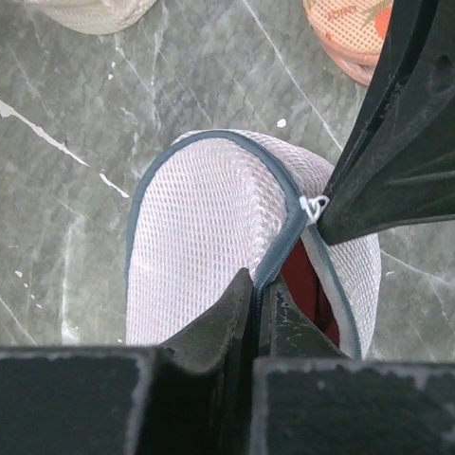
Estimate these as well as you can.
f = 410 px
**How far is the laundry bag seen at (229, 203) from the end effector fingertips? (in centimetres) Reply in plain English.**
I estimate 3.6 cm.

